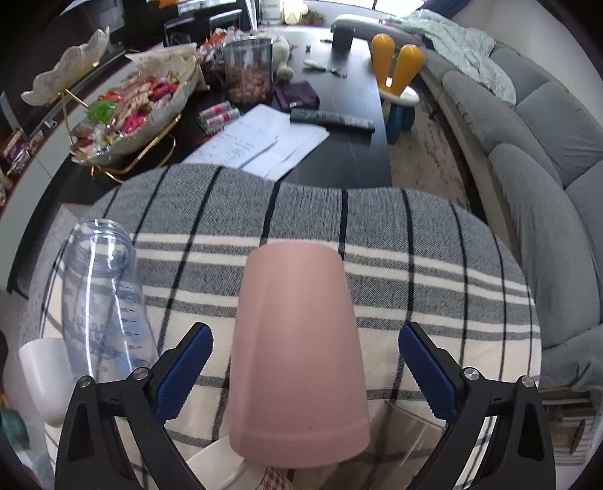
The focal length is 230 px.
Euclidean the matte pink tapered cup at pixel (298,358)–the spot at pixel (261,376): 1.8 cm.
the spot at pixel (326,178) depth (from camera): 32.4 cm.
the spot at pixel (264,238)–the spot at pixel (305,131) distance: 27.5 cm.
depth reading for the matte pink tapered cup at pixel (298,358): 8.8 cm.
